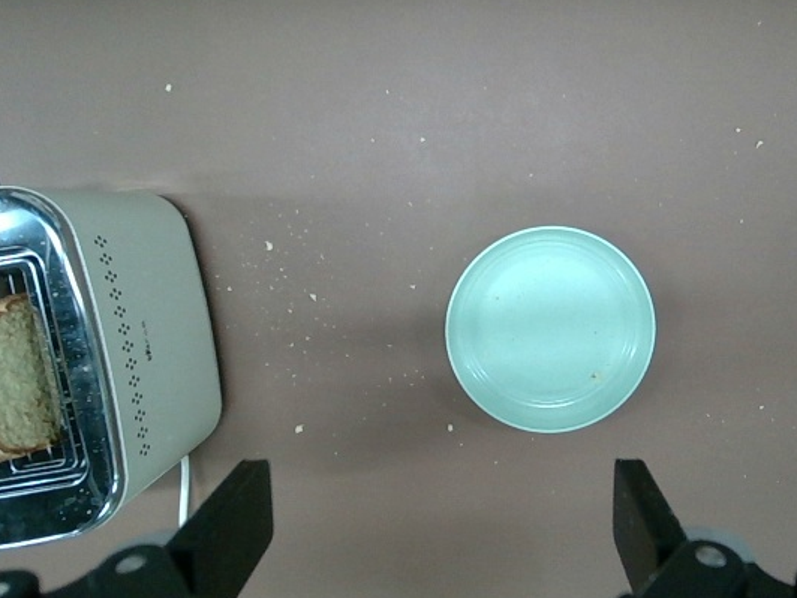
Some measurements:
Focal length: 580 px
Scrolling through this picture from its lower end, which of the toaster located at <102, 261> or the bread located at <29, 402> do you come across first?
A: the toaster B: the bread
B
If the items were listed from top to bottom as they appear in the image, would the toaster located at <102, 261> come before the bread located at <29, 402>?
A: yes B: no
A
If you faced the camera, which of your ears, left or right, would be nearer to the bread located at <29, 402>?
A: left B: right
B
